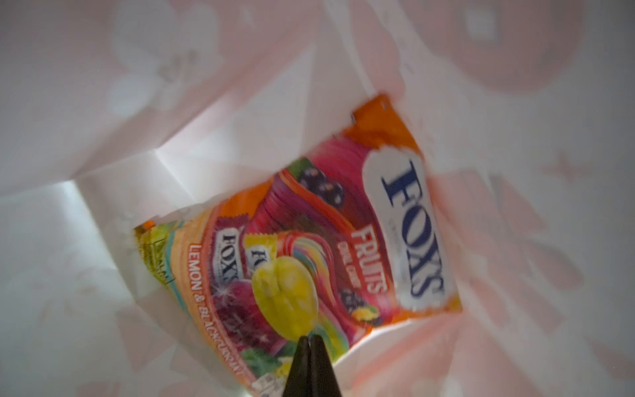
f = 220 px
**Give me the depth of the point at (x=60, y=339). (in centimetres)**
Around 13.2 centimetres.

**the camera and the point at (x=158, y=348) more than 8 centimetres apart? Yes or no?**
yes

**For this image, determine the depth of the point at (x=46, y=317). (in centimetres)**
Close to 13.4 centimetres.

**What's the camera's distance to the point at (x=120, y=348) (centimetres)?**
The camera is 13.9 centimetres from the point at (x=120, y=348).

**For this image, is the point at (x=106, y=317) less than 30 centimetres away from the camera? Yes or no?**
yes

